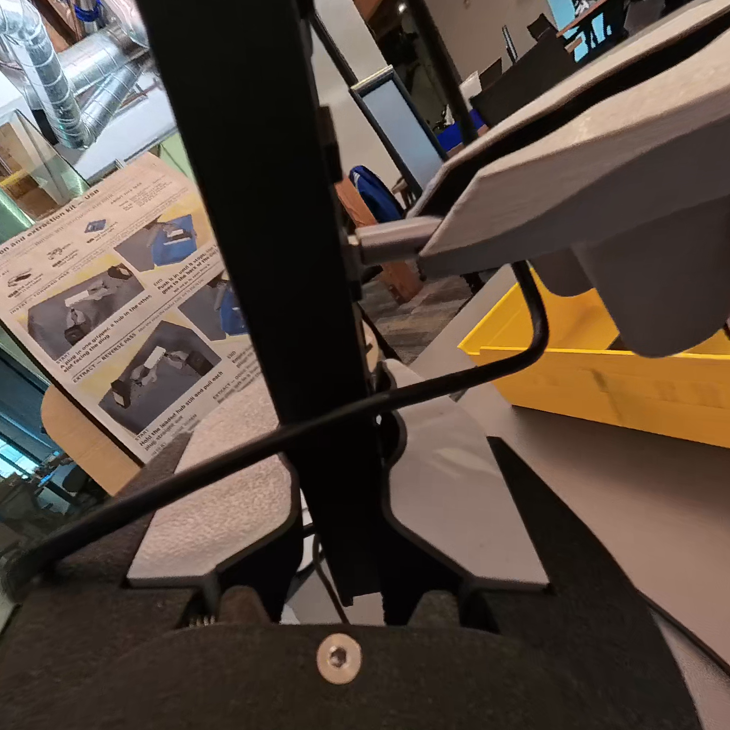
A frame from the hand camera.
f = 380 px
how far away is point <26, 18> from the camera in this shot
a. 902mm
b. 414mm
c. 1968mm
c

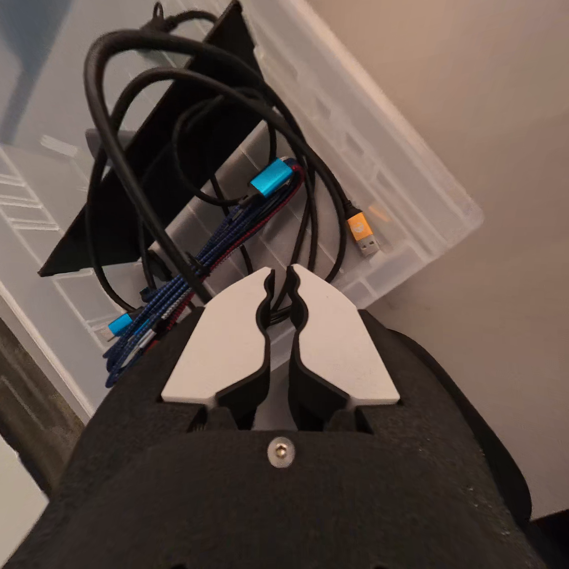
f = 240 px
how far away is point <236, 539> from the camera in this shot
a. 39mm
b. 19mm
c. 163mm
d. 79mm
a

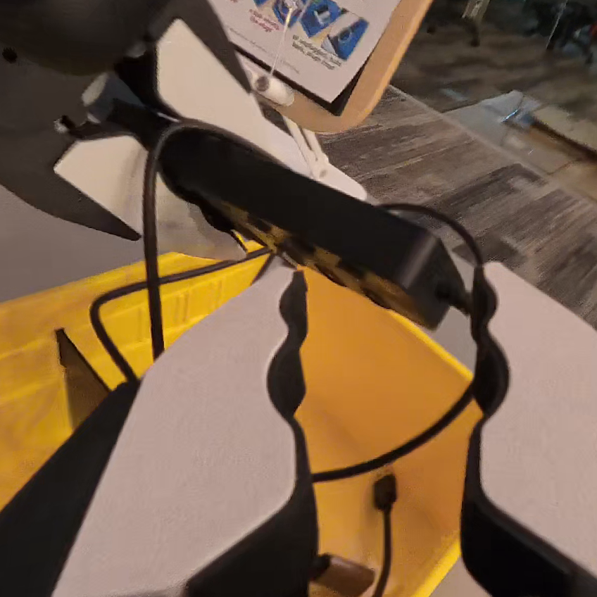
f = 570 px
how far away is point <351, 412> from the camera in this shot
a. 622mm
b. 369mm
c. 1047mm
b

